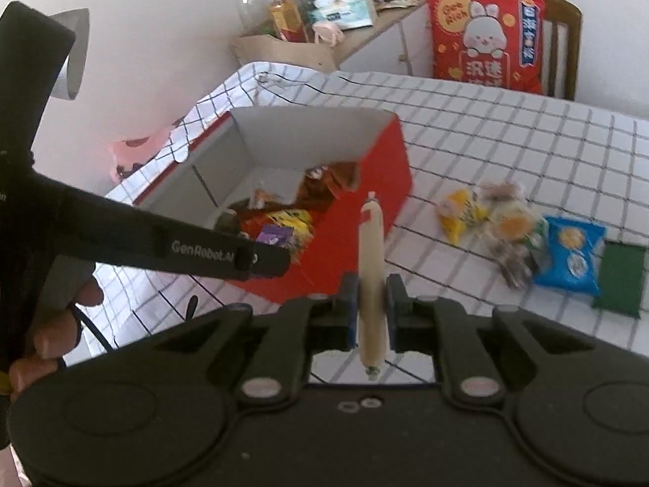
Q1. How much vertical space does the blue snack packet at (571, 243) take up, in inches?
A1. 1.4

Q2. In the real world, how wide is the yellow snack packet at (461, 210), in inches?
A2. 1.9

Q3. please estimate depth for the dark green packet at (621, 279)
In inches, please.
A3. 11.3

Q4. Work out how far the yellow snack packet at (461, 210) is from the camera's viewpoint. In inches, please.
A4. 14.5

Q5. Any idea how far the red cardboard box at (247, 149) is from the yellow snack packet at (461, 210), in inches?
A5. 13.6

